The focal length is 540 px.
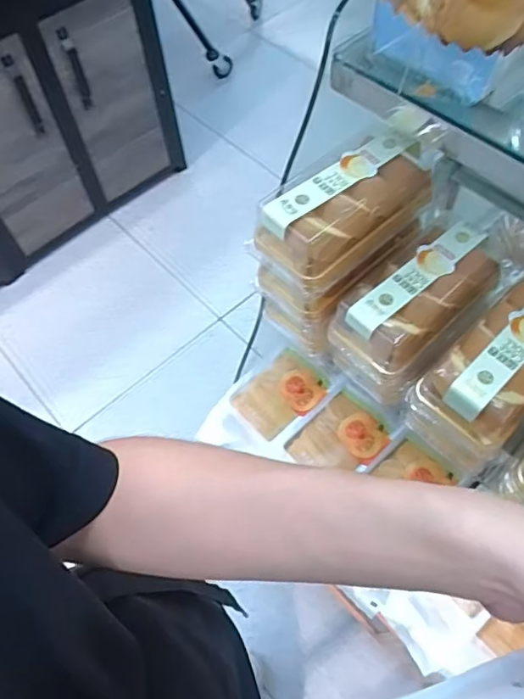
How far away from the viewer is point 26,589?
25.4 centimetres

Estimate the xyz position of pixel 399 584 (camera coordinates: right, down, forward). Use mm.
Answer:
(67, 115, 264)

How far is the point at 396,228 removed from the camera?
611 millimetres

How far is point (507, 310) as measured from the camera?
583mm

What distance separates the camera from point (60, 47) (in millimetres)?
1525

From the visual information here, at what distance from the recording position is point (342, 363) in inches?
27.61

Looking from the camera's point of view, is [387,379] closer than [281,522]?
No

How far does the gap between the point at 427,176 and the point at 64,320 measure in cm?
145.5

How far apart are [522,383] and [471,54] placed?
299mm

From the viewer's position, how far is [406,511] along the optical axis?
9.75 inches

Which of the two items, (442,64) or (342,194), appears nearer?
(442,64)

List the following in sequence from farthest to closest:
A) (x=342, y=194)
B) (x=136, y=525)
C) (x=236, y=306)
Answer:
(x=236, y=306)
(x=342, y=194)
(x=136, y=525)

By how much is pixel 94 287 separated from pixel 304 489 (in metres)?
1.756

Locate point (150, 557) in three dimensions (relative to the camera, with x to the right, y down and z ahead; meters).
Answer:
(-0.064, 0.120, 0.309)

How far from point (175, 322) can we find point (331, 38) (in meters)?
1.401

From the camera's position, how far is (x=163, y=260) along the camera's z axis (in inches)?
79.71

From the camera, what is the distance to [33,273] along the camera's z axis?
197.9cm

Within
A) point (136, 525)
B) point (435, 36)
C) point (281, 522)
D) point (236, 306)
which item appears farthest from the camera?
point (236, 306)

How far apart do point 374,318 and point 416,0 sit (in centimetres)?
28.9

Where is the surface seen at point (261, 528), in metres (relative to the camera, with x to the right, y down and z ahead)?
(0.000, 0.091, 0.274)

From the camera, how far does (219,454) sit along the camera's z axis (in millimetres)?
307

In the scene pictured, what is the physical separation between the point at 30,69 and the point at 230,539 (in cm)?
155.0

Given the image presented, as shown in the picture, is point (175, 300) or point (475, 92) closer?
point (475, 92)
